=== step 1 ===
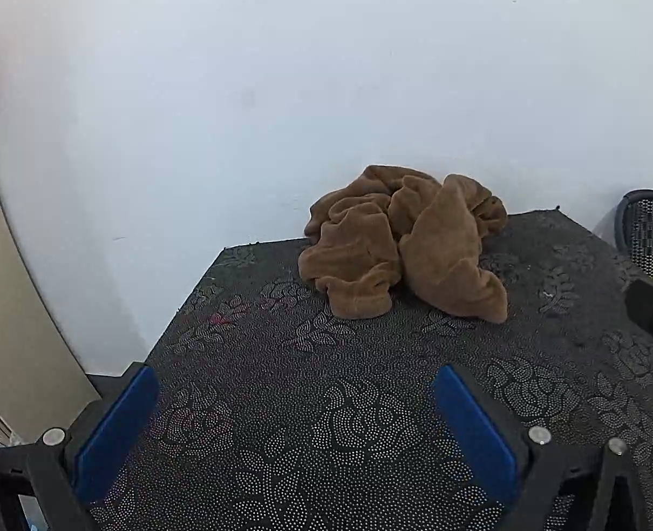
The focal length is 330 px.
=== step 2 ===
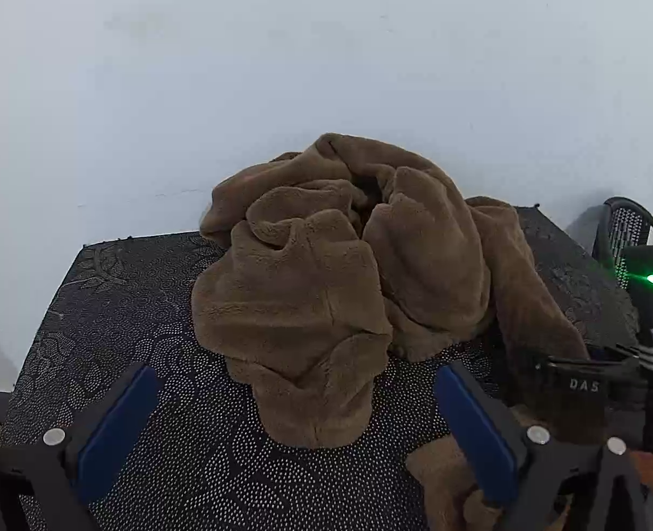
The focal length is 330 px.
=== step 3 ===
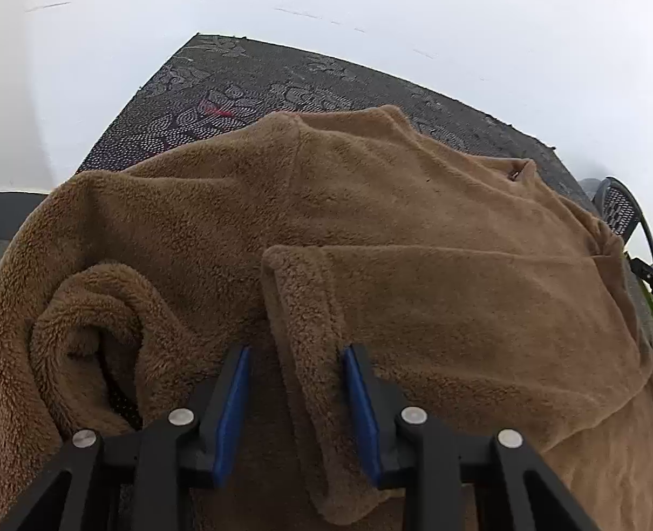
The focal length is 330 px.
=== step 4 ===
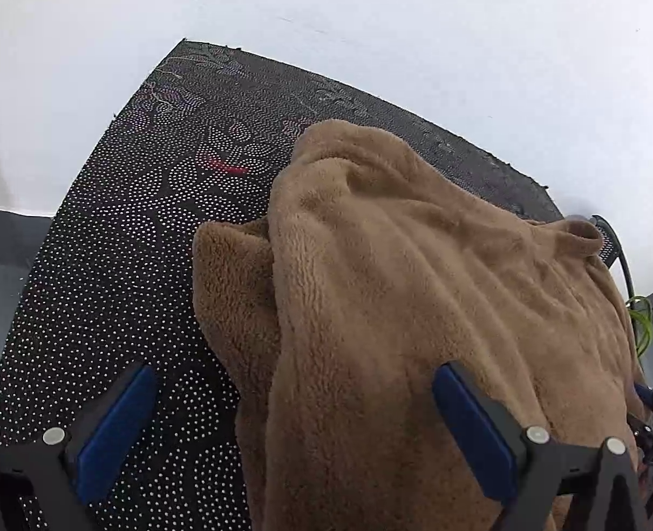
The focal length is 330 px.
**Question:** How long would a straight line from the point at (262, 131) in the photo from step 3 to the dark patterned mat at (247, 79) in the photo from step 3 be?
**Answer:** 184 mm

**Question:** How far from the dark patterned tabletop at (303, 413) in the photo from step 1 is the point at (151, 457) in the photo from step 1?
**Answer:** 146 mm

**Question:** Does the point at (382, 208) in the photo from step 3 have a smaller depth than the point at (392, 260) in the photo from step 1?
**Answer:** yes

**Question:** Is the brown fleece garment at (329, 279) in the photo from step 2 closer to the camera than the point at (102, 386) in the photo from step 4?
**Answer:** no

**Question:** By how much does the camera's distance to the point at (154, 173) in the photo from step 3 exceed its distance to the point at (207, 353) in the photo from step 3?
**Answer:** 36 mm

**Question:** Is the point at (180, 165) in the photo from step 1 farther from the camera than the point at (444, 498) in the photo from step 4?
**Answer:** yes

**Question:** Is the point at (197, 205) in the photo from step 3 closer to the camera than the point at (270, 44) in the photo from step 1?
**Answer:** yes

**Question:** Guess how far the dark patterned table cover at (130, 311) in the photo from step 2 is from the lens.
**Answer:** 282 mm

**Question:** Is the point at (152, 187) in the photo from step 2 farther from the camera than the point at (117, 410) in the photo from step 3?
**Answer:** yes

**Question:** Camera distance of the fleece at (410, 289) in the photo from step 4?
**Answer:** 131 mm

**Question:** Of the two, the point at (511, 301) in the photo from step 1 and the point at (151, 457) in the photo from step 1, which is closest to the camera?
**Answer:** the point at (151, 457) in the photo from step 1

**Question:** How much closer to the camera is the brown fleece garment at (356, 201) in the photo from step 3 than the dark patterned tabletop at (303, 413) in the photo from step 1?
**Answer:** 88 mm

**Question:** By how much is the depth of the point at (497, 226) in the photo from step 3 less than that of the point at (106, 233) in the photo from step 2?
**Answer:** 138 mm

